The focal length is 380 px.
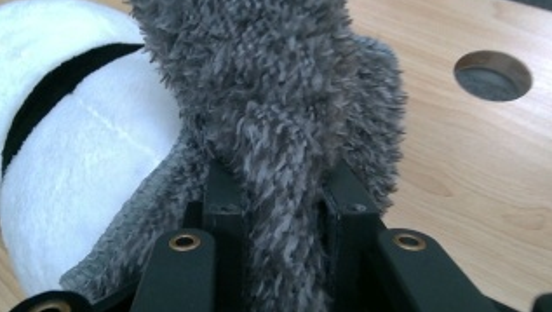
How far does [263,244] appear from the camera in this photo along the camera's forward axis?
7.8 centimetres

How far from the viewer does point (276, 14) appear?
0.082 meters

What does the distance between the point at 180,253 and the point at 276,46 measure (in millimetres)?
48

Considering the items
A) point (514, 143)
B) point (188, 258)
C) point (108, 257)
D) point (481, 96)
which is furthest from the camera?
point (481, 96)

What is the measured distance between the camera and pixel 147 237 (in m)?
0.089

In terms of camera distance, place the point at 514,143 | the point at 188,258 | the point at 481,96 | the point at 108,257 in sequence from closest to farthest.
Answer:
the point at 188,258 < the point at 108,257 < the point at 514,143 < the point at 481,96

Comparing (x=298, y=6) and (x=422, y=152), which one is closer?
(x=298, y=6)

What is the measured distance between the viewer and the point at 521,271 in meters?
0.211

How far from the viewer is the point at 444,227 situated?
0.743 ft

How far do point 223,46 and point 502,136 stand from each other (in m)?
0.233

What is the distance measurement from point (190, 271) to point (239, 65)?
0.151 feet

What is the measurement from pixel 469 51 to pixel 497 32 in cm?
3.1

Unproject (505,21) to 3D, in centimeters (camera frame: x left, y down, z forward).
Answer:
(-17.9, -10.5, 31.3)

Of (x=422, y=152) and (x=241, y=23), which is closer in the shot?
(x=241, y=23)

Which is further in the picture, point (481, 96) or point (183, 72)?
point (481, 96)

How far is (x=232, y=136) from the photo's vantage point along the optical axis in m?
0.086

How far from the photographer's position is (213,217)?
73mm

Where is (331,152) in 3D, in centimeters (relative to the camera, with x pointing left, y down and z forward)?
(-1.2, -0.1, 8.8)

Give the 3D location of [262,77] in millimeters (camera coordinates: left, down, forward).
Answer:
(3, -17, 84)

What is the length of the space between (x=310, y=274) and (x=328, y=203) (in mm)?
15

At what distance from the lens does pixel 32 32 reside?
0.177 metres

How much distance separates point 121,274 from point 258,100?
0.051 m

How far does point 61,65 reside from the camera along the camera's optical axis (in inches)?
6.53
